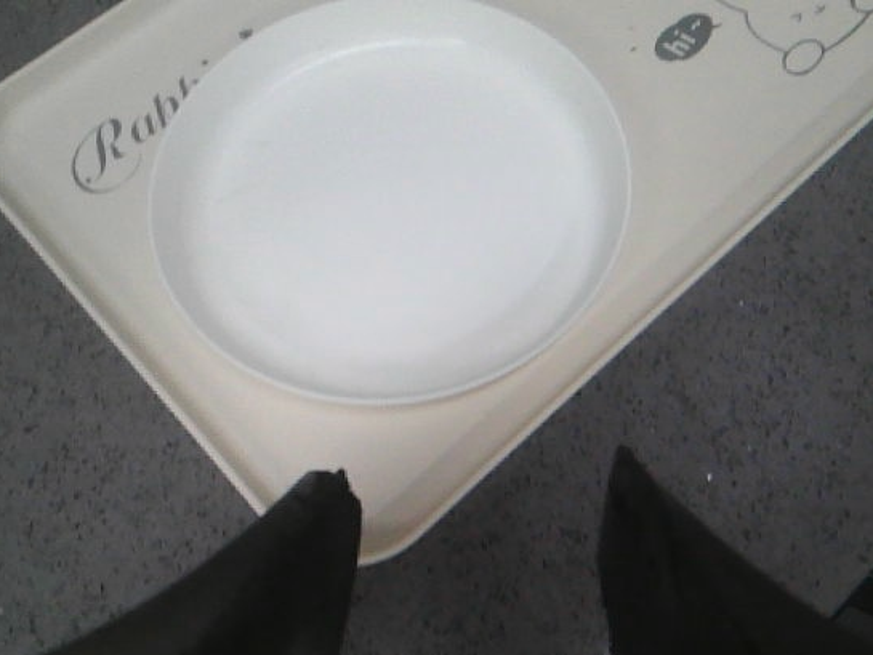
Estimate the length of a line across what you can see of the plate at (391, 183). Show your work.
True span ≈ 18.2 cm
Edge pixels: (151, 201), (628, 201)
Span in pixels = 628 − 151 = 477 px
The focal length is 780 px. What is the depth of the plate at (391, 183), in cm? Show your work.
Distance = focal length × true span ÷ span in pixels = 780 × 18.2 ÷ 477 = 29.8 cm
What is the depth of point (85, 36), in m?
0.348
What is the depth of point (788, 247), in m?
0.307
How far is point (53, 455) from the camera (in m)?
0.290
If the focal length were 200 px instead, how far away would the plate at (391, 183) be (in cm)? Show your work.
Distance = focal length × true span ÷ span in pixels = 200 × 18.2 ÷ 477 = 7.6 cm
